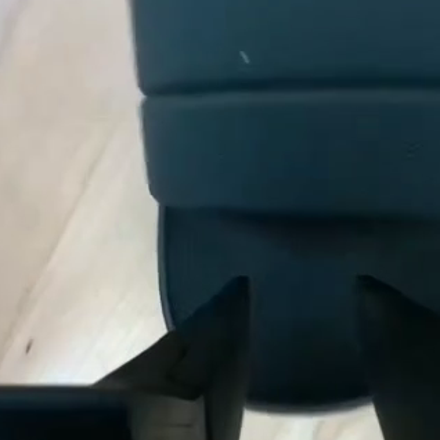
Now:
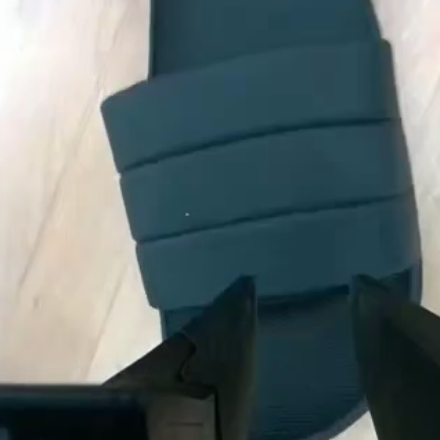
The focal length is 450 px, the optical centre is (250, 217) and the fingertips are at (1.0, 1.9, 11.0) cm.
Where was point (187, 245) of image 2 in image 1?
[221, 115]
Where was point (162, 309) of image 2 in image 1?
[164, 204]
